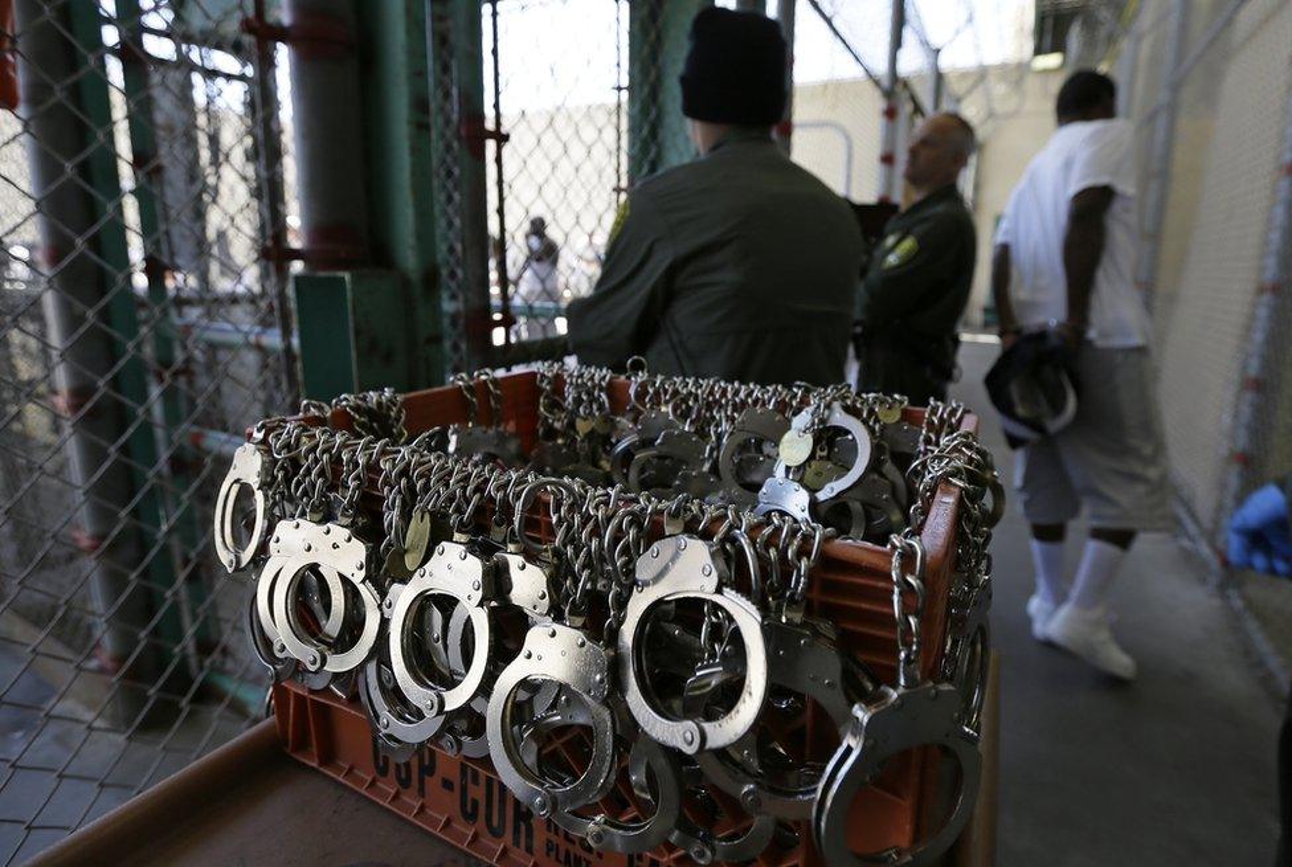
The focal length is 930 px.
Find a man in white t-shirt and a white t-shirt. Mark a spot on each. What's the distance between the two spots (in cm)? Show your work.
Man in white t-shirt: at (1108, 363), depth ≈ 276.9 cm
White t-shirt: at (1049, 227), depth ≈ 282.7 cm
Offset in the image plane ≈ 44.7 cm
Depth offset = 282.7 - 276.9 = 5.8 cm
Straight-line distance = √(offset in the image plane² + depth offset²) = √(44.7² + 5.8²) = 45.1 cm
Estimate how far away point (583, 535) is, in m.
1.09
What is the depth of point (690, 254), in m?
2.01
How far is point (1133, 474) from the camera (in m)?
2.75
